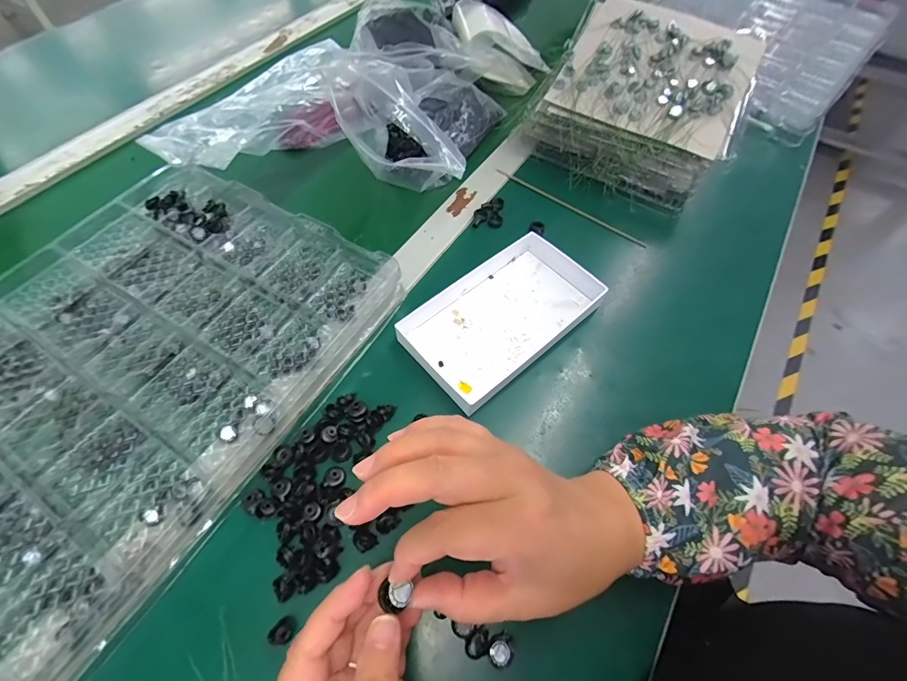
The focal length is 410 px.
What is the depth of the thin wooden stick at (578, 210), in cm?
46.6
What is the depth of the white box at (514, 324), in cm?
38.0
